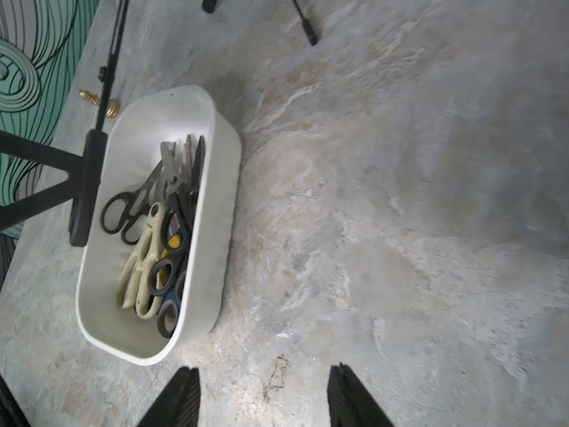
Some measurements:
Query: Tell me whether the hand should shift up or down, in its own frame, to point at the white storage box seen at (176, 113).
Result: The gripper should go up.
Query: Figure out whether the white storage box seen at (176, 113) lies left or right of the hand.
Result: Left.
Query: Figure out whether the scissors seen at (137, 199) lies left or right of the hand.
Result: Left.
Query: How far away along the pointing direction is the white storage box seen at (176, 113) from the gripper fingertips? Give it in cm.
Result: Roughly 28.4 cm ahead of the tips.
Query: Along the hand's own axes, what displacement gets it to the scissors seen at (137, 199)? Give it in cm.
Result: Move 14.8 cm left, 4.6 cm down and 25.3 cm forward.
